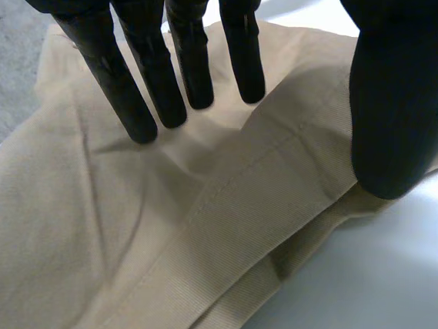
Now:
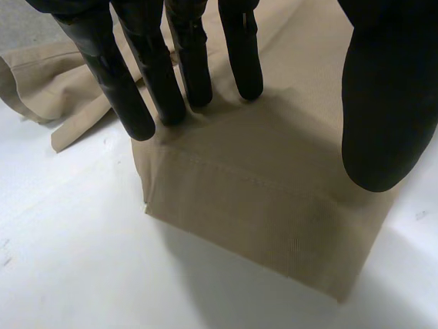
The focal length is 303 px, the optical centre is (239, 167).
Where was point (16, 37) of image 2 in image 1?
out of view
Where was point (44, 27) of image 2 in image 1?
out of view
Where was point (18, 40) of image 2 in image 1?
out of view
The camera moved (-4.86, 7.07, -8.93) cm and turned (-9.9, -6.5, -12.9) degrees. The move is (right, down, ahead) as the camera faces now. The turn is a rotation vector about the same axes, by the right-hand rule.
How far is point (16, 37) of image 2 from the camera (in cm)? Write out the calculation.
Match in image 1: out of view, so can't triangulate
Estimated depth ≈ 61.3 cm
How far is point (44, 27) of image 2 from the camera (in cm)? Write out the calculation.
Match in image 1: out of view, so can't triangulate
Estimated depth ≈ 63.0 cm
